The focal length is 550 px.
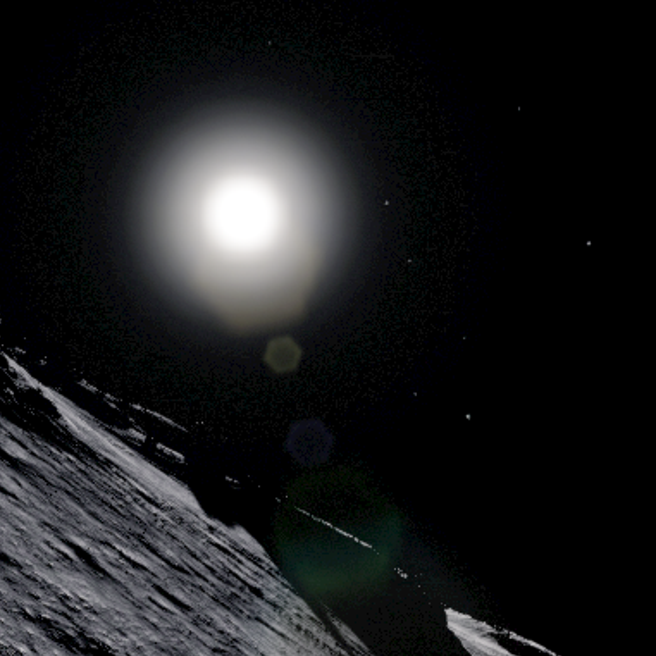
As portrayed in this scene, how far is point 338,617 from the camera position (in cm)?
2216

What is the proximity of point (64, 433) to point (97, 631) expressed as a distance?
566 inches

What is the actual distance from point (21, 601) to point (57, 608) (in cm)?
59

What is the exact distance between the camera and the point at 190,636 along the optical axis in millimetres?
8914

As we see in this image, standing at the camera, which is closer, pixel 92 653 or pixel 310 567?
pixel 92 653

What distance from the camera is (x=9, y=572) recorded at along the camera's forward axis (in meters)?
6.83

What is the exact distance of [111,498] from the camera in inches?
595

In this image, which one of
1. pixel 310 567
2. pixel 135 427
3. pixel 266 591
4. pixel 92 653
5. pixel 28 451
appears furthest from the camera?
pixel 135 427

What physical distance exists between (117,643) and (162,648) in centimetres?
103

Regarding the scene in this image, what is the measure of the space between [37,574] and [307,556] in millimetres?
26885

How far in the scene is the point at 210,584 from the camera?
1330 cm

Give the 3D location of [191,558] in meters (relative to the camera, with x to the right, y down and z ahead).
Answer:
(-3.88, 6.62, 14.65)

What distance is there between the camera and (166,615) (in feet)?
29.9

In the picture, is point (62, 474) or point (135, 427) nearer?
point (62, 474)

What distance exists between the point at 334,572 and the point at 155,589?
2470cm

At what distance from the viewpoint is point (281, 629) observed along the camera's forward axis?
539 inches

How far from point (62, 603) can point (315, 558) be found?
1089 inches

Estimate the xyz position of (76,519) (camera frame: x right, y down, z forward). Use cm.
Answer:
(-546, 420, 1113)

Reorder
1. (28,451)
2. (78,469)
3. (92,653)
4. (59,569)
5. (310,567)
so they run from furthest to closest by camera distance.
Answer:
1. (310,567)
2. (78,469)
3. (28,451)
4. (59,569)
5. (92,653)

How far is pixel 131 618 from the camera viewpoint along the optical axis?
798 centimetres

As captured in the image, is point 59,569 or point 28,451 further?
point 28,451

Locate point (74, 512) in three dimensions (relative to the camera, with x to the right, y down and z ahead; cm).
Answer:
(-568, 419, 1153)

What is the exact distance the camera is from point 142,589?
9593 millimetres
